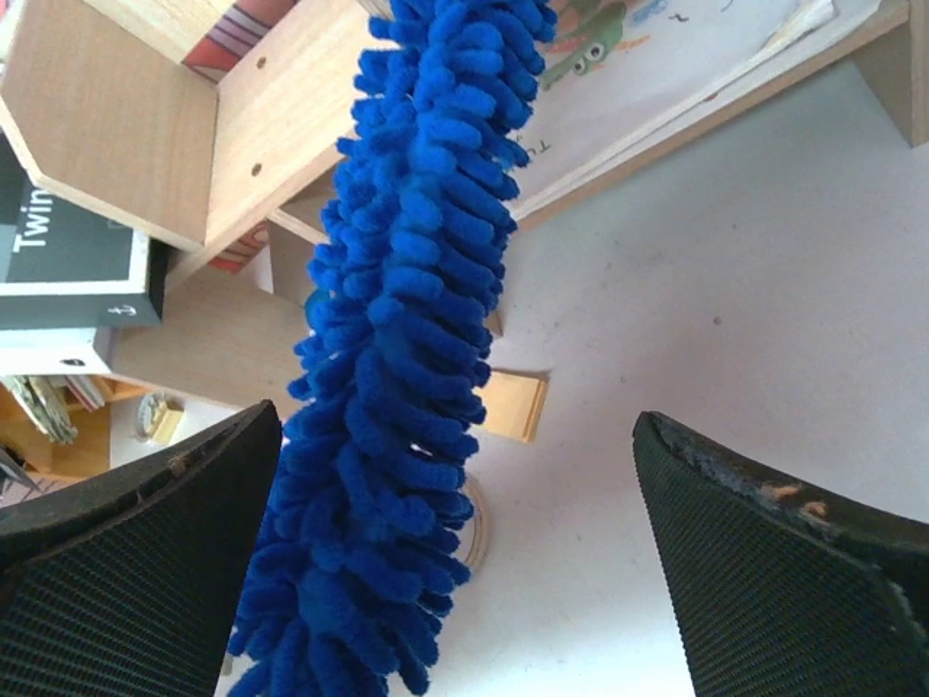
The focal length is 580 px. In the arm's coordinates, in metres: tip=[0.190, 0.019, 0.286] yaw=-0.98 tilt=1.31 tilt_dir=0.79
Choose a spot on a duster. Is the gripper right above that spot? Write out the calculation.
Duster: at (407, 363)
Spot straight below the gripper: (723, 517)
Error right in the image ≈ -0.018 m
Error up in the image ≈ 0.019 m
Image right, in the arm's axes = (cos(yaw), sin(yaw)) = (cos(-0.98), sin(-0.98)) = (0.557, -0.830)
Image up, in the arm's axes = (-sin(yaw), cos(yaw)) = (0.830, 0.557)
Move = error right × image right + error up × image up = -0.018 × (0.557, -0.830) + 0.019 × (0.830, 0.557) = (0.006, 0.026) m
Goal = tip + move = (0.190, 0.019) + (0.006, 0.026) = (0.196, 0.045) m
Distance to move = √(0.006² + 0.026²) = 0.027 m
Lined up (within 0.02 m)? 0.027 ≥ 0.02, so no
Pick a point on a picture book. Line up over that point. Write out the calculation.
Picture book: at (653, 58)
Spot straight below the gripper: (723, 517)
Error right in the image ≈ 0.030 m, after correcting for the viewing angle (in raw pixels, the point is left of the landing spot)
Error up in the image ≈ 0.237 m
Image right, in the arm's axes = (cos(yaw), sin(yaw)) = (cos(-0.98), sin(-0.98)) = (0.557, -0.830)
Image up, in the arm's axes = (-sin(yaw), cos(yaw)) = (0.830, 0.557)
Move = error right × image right + error up × image up = 0.030 × (0.557, -0.830) + 0.237 × (0.830, 0.557) = (0.213, 0.107) m
Goal = tip + move = (0.190, 0.019) + (0.213, 0.107) = (0.403, 0.126) m
Distance to move = √(0.213² + 0.107²) = 0.238 m
Lined up before moving (within 0.02 m)? 0.238 ≥ 0.02, so no
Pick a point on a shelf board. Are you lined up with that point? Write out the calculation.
Shelf board: at (276, 131)
Spot straight below the gripper: (723, 517)
Error right in the image ≈ -0.160 m
Error up in the image ≈ 0.205 m
Image right, in the arm's axes = (cos(yaw), sin(yaw)) = (cos(-0.98), sin(-0.98)) = (0.557, -0.830)
Image up, in the arm's axes = (-sin(yaw), cos(yaw)) = (0.830, 0.557)
Move = error right × image right + error up × image up = -0.160 × (0.557, -0.830) + 0.205 × (0.830, 0.557) = (0.081, 0.247) m
Goal = tip + move = (0.190, 0.019) + (0.081, 0.247) = (0.271, 0.266) m
Distance to move = √(0.081² + 0.247²) = 0.260 m
Lined up (within 0.02 m)? 0.260 ≥ 0.02, so no
